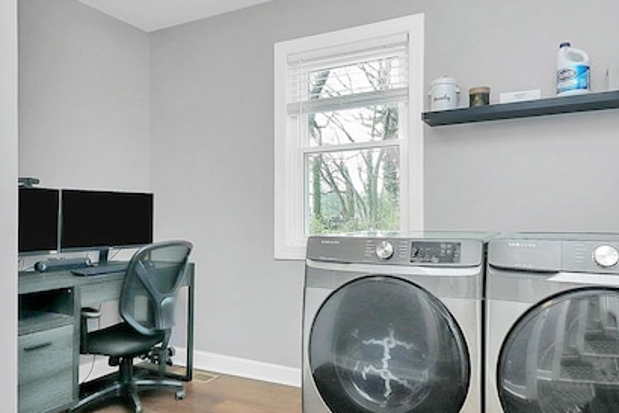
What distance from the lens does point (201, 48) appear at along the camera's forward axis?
3.37m

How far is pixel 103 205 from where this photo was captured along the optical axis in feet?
9.69

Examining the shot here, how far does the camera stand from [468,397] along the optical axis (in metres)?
1.53

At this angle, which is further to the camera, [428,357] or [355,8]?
[355,8]

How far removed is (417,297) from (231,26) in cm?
247

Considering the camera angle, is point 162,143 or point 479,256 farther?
point 162,143

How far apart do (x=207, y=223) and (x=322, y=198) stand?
2.96 ft

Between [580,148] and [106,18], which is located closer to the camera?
[580,148]

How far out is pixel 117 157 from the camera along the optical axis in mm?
3325

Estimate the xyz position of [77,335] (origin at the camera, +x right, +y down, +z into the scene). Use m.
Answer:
(-1.19, 0.67, 2.35)

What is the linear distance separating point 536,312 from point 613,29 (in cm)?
157

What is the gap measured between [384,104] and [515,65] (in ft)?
2.47

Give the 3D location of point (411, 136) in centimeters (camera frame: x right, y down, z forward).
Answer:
(59, -40, 262)

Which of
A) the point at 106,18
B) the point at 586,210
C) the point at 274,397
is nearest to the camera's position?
the point at 586,210

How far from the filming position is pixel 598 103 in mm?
2076

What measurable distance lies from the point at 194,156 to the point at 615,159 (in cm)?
262

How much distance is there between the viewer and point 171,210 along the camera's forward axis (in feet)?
11.4

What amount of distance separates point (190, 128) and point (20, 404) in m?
2.03

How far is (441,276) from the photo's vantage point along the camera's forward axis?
5.22 feet

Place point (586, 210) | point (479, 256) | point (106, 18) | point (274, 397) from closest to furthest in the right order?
point (479, 256) < point (586, 210) < point (274, 397) < point (106, 18)

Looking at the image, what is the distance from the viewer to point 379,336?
1.70 metres

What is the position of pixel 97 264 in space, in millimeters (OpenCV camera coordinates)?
(-1323, 367, 2856)

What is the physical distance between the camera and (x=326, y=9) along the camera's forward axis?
9.55 ft
